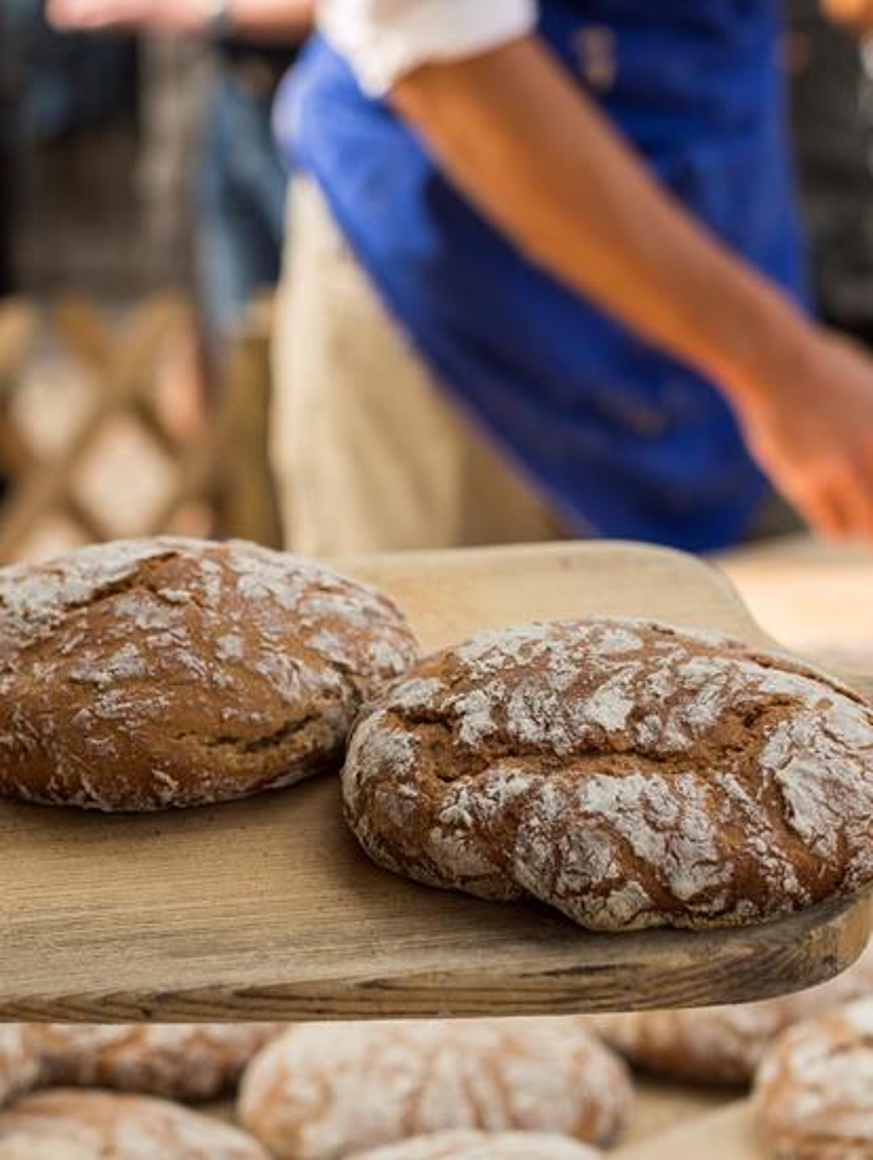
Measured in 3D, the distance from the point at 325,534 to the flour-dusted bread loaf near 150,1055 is 0.97 meters.
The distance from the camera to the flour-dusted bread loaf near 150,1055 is 1.98 meters.
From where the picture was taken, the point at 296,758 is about 1.67 meters away.
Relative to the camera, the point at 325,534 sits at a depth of 2.87 meters.
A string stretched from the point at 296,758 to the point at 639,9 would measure 1.14 meters.
